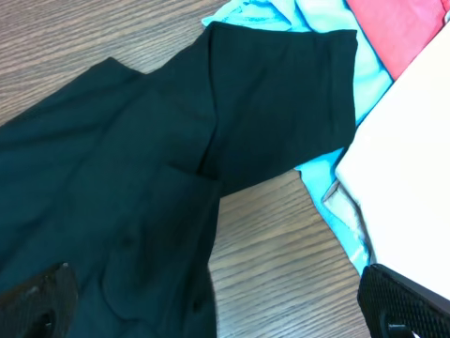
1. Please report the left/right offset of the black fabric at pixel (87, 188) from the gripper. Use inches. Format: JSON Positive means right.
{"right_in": -4.4}
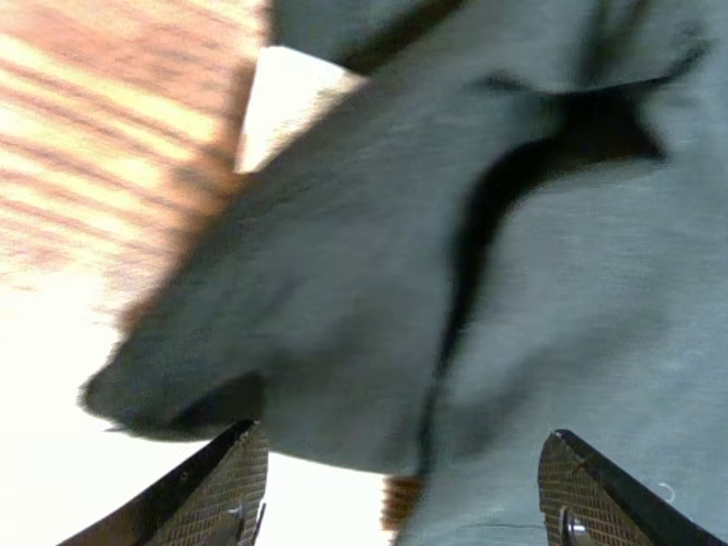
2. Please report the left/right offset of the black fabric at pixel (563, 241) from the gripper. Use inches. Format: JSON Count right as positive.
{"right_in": 1.8}
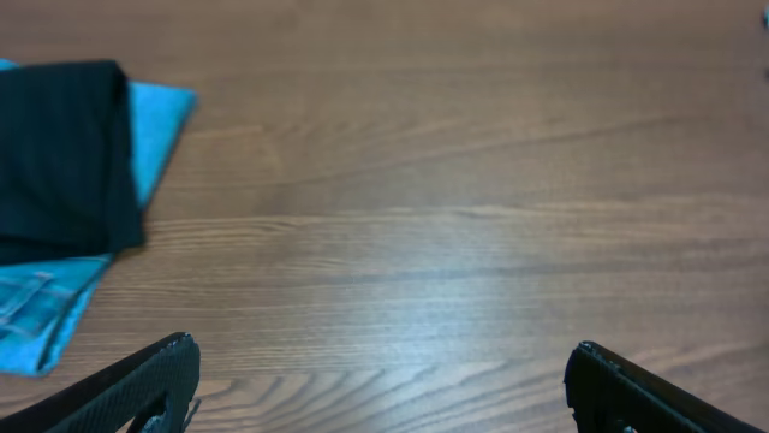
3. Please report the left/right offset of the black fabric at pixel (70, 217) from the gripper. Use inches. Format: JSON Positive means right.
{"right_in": -11.1}
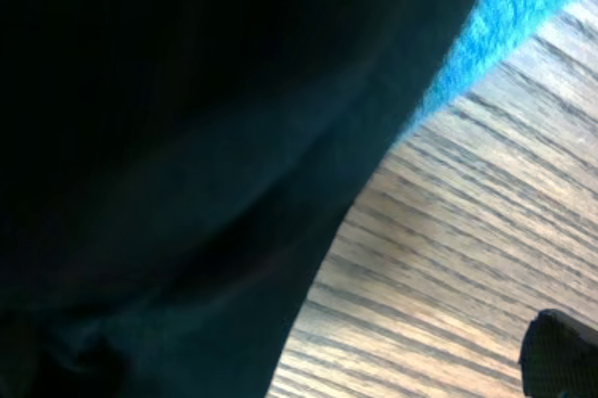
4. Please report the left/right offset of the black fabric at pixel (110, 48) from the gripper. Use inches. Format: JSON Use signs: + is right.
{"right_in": -1.3}
